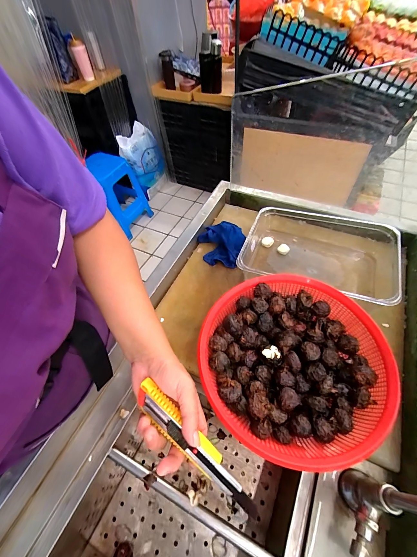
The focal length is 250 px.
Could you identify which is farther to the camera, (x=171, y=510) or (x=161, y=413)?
(x=171, y=510)

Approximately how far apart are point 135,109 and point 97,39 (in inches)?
14.42

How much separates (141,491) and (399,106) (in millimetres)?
1625

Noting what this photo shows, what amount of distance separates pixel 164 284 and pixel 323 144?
47.69 inches

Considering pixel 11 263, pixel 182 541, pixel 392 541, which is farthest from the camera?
pixel 182 541

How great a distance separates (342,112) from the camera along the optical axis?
1.115 metres

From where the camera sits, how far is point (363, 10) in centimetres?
158.1

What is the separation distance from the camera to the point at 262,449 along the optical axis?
1.031 feet

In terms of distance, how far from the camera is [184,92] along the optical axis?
1403 millimetres

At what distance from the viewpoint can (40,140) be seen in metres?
0.215

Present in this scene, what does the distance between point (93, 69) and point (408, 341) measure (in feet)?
5.960

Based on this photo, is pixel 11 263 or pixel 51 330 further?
pixel 51 330

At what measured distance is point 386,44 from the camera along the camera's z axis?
1218 millimetres

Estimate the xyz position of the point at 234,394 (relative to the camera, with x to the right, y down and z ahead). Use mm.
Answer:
(38, 171, 363)

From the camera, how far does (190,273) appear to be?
0.608 metres

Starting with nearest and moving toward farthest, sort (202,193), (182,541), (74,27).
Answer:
(182,541) < (74,27) < (202,193)

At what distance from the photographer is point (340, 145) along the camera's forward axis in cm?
123.0

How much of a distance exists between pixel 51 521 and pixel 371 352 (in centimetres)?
56.4

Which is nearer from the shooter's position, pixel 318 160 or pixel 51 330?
pixel 51 330

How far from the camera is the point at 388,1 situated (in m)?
1.650

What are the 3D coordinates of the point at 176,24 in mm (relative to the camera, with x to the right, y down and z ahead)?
(-185, -1453, 1415)

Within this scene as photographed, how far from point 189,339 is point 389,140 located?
1.435 m

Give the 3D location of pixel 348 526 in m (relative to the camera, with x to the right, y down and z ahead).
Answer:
(0.201, 0.354, 0.354)
